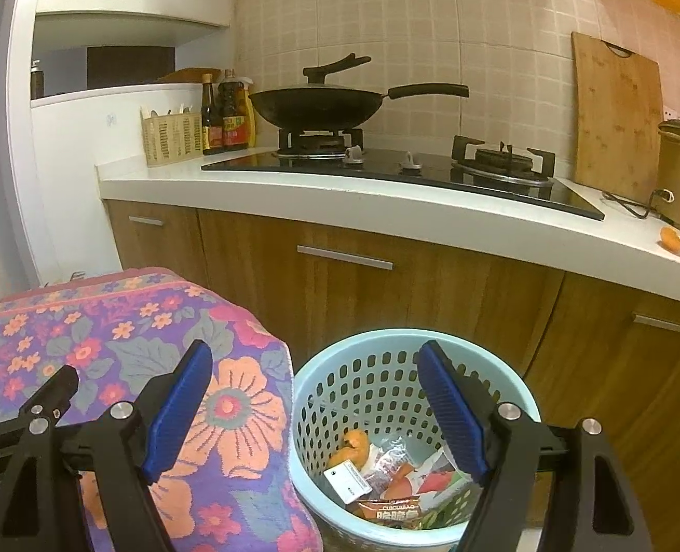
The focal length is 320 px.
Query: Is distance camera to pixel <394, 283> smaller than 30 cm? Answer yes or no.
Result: No
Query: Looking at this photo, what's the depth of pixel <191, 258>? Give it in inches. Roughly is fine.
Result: Looks like 24 in.
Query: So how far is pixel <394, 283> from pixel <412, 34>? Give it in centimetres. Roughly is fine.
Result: I'd say 77 cm.
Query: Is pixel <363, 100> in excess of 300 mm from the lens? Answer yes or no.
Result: Yes
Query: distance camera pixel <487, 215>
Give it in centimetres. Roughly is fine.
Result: Its depth is about 33 cm.
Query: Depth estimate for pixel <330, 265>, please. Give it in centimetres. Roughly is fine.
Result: It's 47 cm away.
